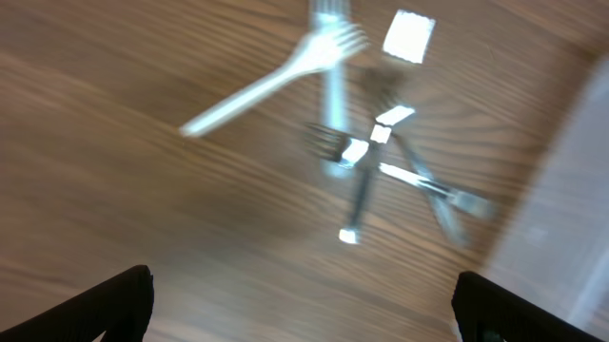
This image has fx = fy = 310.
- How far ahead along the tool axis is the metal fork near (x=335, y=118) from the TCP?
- Looks like 189 mm.
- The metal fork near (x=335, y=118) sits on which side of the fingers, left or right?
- Right, that's it.
